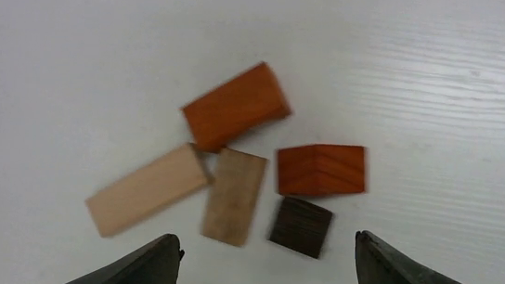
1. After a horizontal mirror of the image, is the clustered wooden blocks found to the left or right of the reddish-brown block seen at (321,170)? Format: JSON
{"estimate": "right"}
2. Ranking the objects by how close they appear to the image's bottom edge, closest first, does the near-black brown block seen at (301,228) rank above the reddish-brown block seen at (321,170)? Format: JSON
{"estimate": "yes"}
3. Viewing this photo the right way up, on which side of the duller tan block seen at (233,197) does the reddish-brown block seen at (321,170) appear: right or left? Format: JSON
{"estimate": "right"}
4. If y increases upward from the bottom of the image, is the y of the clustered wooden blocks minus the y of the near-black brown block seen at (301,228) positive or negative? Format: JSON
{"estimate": "positive"}
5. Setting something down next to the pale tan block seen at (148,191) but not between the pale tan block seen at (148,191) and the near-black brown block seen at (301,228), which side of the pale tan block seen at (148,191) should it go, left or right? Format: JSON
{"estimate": "left"}
